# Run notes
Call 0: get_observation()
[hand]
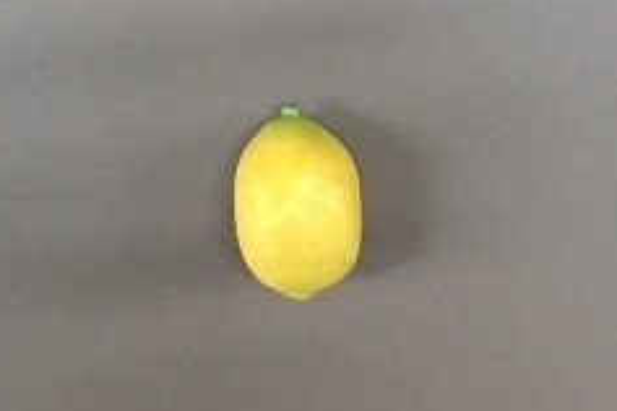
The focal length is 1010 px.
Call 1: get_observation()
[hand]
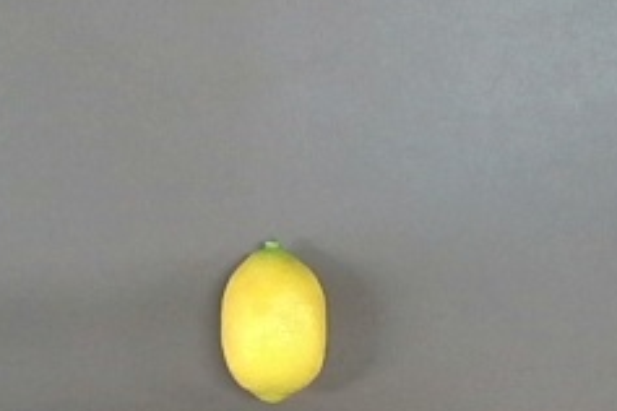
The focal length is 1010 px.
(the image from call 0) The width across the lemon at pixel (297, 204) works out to 6.1 centimetres.
